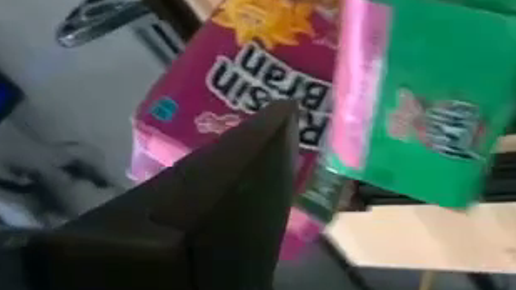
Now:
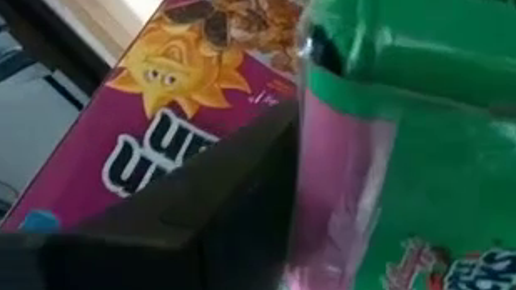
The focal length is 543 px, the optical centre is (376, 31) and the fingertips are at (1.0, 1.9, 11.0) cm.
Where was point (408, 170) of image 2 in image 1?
[401, 39]
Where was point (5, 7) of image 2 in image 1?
out of view
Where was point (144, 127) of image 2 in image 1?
[235, 52]
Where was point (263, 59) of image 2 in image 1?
[326, 13]
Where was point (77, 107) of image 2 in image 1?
[168, 57]
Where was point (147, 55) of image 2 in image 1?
[240, 2]
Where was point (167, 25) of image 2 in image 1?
out of view
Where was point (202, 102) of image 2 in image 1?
[279, 40]
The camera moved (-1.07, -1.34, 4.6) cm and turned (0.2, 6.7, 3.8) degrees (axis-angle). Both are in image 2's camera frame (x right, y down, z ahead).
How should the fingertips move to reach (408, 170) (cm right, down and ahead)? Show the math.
Match in image 1: (401, 39)
Lens distortion: small
Without the rotation = (401, 39) rotated by (-0.2, -6.7, -3.8) degrees = (338, 41)
Disparity in y = 41 - 170 = -129 px
Pixels from centre = 41 - 31 = 10 px
Depth = (focal length * move down - pixels from centre * move ahead) / disparity = (543 * (-1.34) - 10 * 4.6) / (-129) = (-727.62 - 46) / (-129) = -773.62 / (-129) = 6.0 cm
Right of the camera = (x - centre x) * depth / focal length = (408 - 376) * 6.0 / 543 = 0.4 cm
Down from the camera = (y - centre y) * depth / focal length = (170 - 31) * 6.0 / 543 = 1.5 cm
From the fingertips = (right, down, depth) - fingertips = (0.4, 1.5, 6.0) - (1.0, 1.9, 11.0) = (-0.6, -0.4, -5.0) cm
Is that point where the fingertips would close? no
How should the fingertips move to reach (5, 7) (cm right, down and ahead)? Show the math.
Match in image 1: out of view, so can't triangulate
Depth by eye ~ 22.6 cm
Right of the camera ~ -15.6 cm
Down from the camera ~ -1.0 cm
From the fingertips = (right, down, depth) - fingertips = (-15.6, -1.0, 22.6) - (1.0, 1.9, 11.0) = (-16.6, -2.9, 11.6) cm
Is that point where the fingertips would close? no
